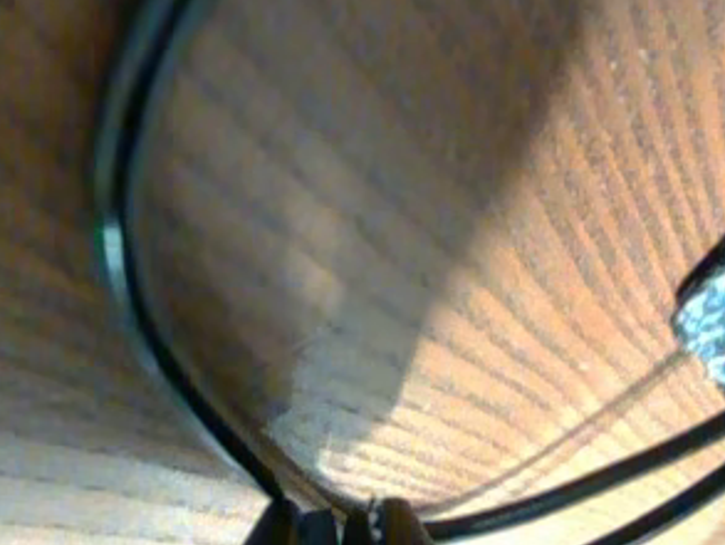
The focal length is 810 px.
> Between the surface at 157,454 and the surface at 216,533, what's the distance? Give it in inches. Just the number.
1.0
> distance camera the surface at 11,206
Give it in inches. Just the number.
2.1
> Identify the one closer to the camera: the surface at 157,454 or the surface at 216,541.
surface at 157,454
> How far is the surface at 567,174 from where the picture was taken? Give it in inches. Just the number.
3.5
